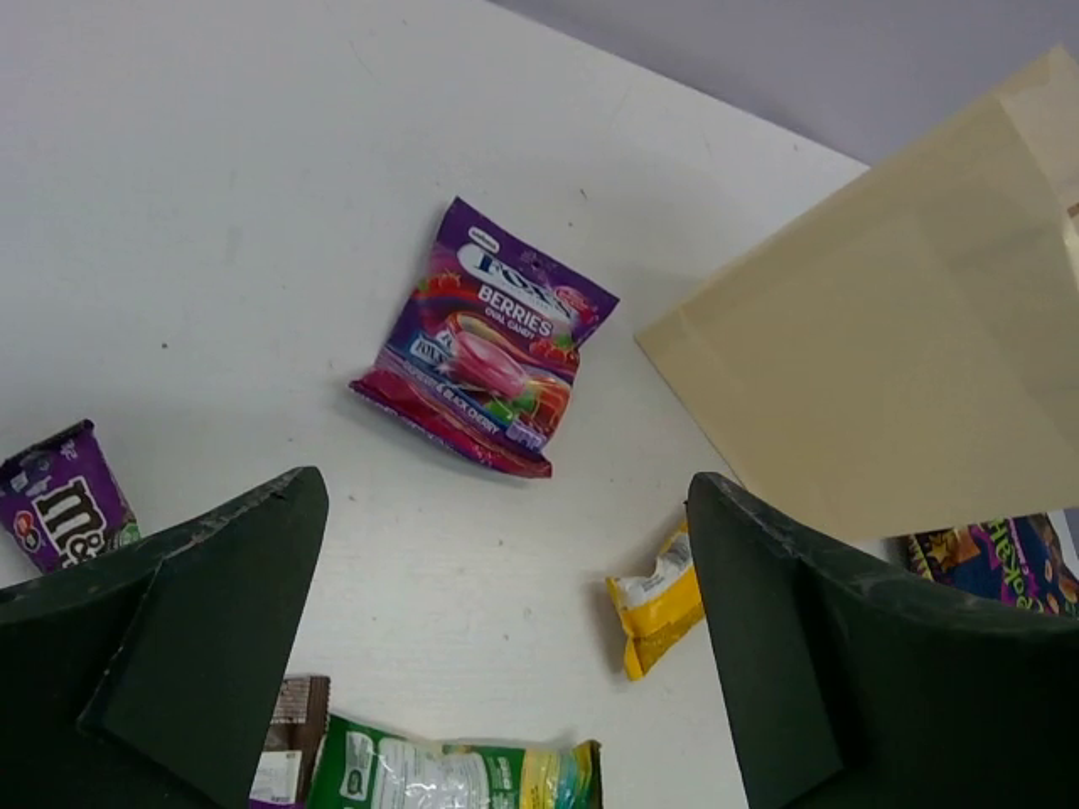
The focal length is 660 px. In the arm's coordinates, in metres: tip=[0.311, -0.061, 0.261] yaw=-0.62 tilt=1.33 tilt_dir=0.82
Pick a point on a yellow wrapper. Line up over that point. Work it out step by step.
Yellow wrapper: pixel (658, 605)
Going straight down, the gripper lands at: (306, 606)
Offset right in the image ≈ 0.206 m
Offset up in the image ≈ 0.009 m
Image right, in the arm's axes = (cos(yaw), sin(yaw)) = (cos(-0.62), sin(-0.62)) = (0.814, -0.581)
Image up, in the arm's axes = (-sin(yaw), cos(yaw)) = (0.581, 0.814)
Move = offset right * image right + offset up * image up = 0.206 * (0.814, -0.581) + 0.009 * (0.581, 0.814) = (0.173, -0.112) m
New position = tip + move = (0.311, -0.061) + (0.173, -0.112) = (0.484, -0.173) m
Distance to move = sqrt(0.173^2 + (-0.112)^2) = 0.206 m
Lined up already (within 0.02 m)? 0.206 >= 0.02, so no
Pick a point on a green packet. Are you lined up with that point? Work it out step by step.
Green packet: pixel (373, 767)
Going straight down, the gripper lands at: (306, 606)
Offset right in the image ≈ 0.037 m
Offset up in the image ≈ -0.076 m
Image right, in the arm's axes = (cos(yaw), sin(yaw)) = (cos(-0.62), sin(-0.62)) = (0.814, -0.581)
Image up, in the arm's axes = (-sin(yaw), cos(yaw)) = (0.581, 0.814)
Move = offset right * image right + offset up * image up = 0.037 * (0.814, -0.581) + (-0.076) * (0.581, 0.814) = (-0.014, -0.083) m
New position = tip + move = (0.311, -0.061) + (-0.014, -0.083) = (0.297, -0.144) m
Distance to move = sqrt((-0.014)^2 + (-0.083)^2) = 0.084 m
Lined up (within 0.02 m)? 0.084 >= 0.02, so no
